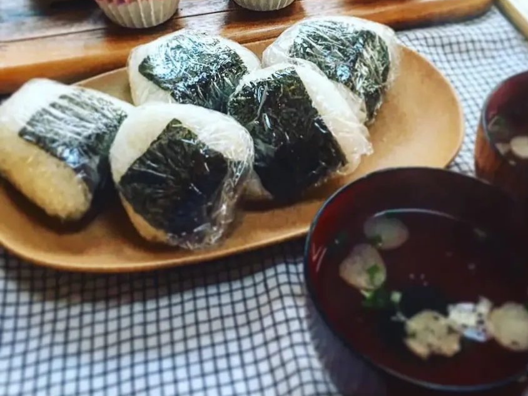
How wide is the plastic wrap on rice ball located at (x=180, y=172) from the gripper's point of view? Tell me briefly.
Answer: About 0.077 metres.
